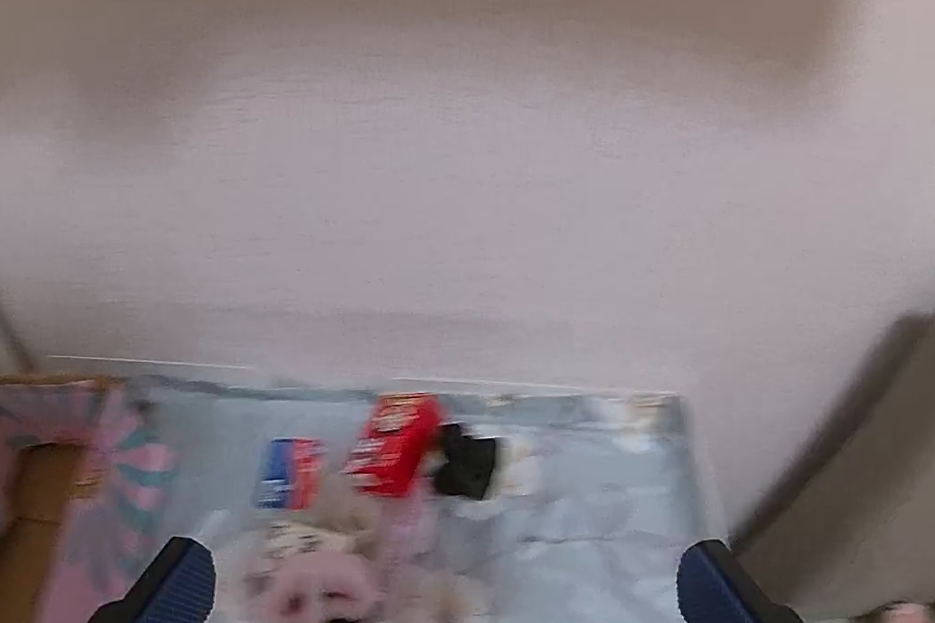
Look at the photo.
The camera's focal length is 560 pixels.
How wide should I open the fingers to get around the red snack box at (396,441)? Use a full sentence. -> The width across the red snack box at (396,441) works out to 5.4 centimeters.
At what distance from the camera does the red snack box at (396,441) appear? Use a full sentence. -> Relative to the camera, the red snack box at (396,441) sits at a depth of 42.6 centimeters.
